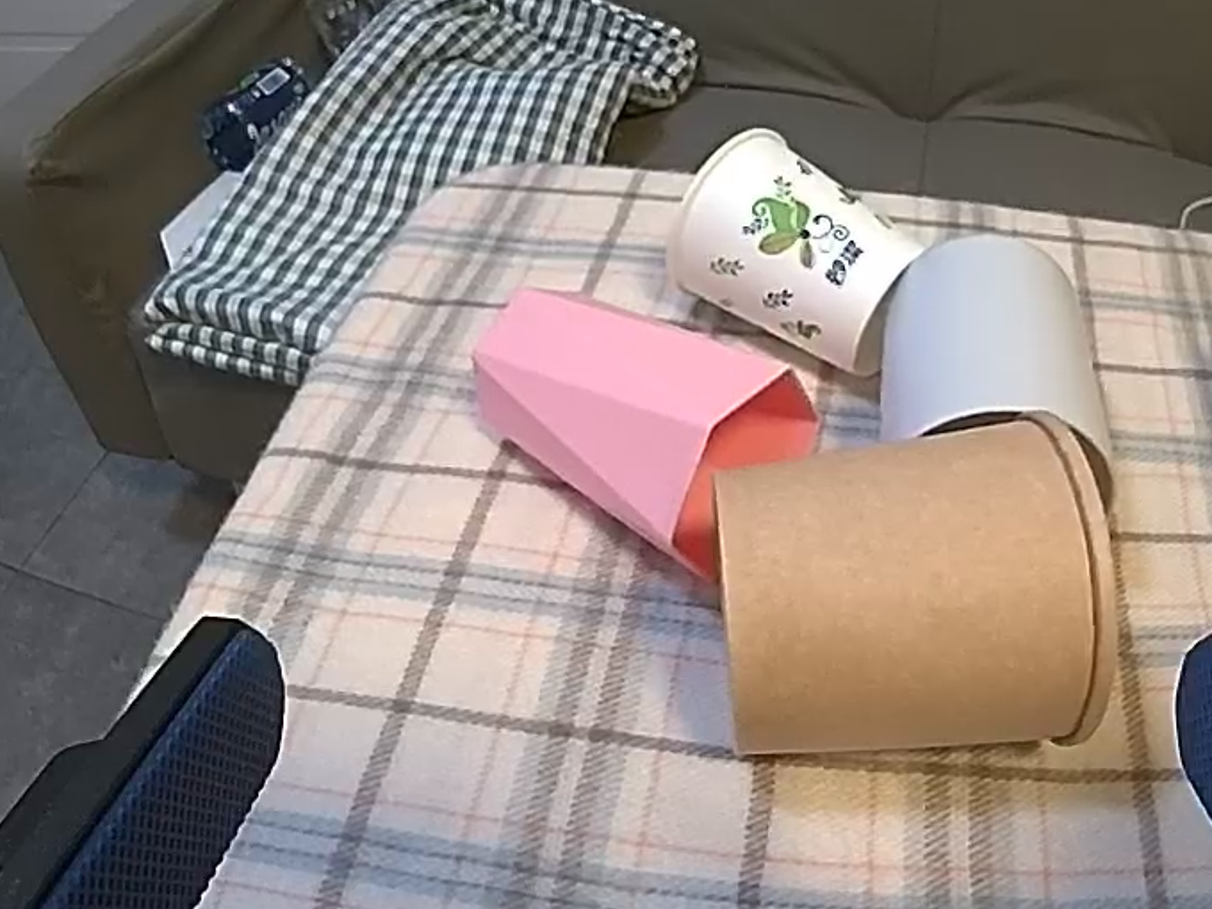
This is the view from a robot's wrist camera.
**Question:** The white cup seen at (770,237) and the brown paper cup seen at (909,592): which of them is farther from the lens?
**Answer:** That's the white cup.

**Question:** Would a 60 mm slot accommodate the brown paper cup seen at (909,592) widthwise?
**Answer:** no

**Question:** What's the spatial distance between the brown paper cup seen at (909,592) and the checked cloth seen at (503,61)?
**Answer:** approx 827 mm

